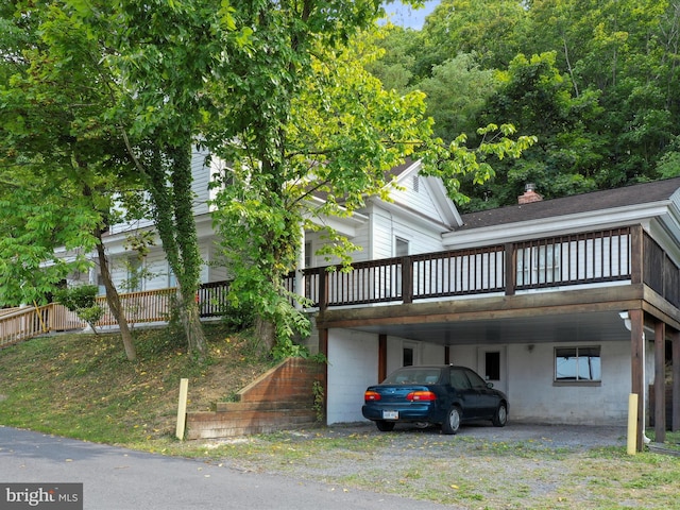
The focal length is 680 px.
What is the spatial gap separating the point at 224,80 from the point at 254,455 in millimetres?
6852

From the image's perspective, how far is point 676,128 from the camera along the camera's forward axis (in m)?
37.8

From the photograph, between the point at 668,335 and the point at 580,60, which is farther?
the point at 580,60

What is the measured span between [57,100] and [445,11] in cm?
4113

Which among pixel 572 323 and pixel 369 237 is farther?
pixel 369 237

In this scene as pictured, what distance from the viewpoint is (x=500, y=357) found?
20344 millimetres

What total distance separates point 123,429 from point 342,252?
6149mm

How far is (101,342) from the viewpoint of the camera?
19703 millimetres

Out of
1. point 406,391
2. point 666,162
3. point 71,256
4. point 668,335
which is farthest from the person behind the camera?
point 666,162

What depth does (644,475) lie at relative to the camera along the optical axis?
9258 millimetres

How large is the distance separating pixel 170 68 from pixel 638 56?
34.9m

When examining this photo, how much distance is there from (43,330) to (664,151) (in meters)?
31.9

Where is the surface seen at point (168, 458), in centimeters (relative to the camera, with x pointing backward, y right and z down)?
(-998, -252, 299)

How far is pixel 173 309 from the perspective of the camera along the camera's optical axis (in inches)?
658

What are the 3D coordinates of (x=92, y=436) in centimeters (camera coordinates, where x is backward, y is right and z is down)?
(-1191, -433, 318)

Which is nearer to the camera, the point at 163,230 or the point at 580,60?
the point at 163,230

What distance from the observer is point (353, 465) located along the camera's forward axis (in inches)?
385

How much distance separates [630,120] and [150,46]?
33528 mm

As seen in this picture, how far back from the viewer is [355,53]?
875 inches

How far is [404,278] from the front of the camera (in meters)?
15.2

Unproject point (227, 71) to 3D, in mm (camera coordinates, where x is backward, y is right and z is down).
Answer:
(-12500, -2065, -3377)

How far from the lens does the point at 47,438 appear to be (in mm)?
11742

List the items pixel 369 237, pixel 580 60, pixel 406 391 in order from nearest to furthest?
pixel 406 391
pixel 369 237
pixel 580 60
